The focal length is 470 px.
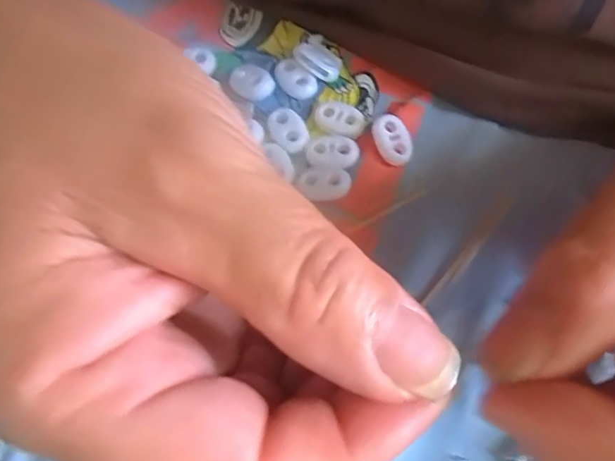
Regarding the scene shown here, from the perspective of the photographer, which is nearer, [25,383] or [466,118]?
[25,383]

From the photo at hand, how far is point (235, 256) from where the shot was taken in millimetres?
76

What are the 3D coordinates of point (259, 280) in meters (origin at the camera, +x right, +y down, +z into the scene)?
(-0.007, 0.008, 0.075)

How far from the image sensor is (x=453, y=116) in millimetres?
211

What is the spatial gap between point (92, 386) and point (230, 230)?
0.099ft

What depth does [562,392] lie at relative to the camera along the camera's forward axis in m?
0.076

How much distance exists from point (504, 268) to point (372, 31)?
117mm

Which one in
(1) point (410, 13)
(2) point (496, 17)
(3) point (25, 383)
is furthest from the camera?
(1) point (410, 13)

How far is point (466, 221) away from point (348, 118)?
0.227 ft

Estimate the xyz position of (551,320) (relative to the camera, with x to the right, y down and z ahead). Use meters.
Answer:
(0.047, 0.017, 0.084)

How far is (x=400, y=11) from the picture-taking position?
18.7 centimetres

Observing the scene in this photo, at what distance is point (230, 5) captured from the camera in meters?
0.246

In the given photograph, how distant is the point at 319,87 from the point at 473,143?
74 mm

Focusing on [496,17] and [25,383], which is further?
[496,17]

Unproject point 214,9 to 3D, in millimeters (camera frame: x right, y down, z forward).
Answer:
(-43, -106, 245)

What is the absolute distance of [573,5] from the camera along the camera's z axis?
15.0 cm

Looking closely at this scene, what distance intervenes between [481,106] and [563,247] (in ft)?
0.444

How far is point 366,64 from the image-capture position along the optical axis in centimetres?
22.6

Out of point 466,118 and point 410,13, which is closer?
point 410,13

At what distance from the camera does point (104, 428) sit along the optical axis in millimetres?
69

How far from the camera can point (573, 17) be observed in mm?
153

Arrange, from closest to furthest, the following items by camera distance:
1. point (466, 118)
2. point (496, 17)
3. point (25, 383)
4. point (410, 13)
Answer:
point (25, 383), point (496, 17), point (410, 13), point (466, 118)
